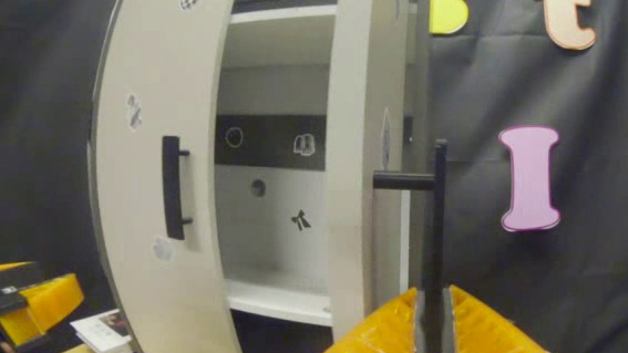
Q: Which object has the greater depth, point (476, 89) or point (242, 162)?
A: point (476, 89)
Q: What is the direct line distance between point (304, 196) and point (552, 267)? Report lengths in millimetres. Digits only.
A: 656
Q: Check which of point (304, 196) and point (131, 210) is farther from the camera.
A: point (304, 196)
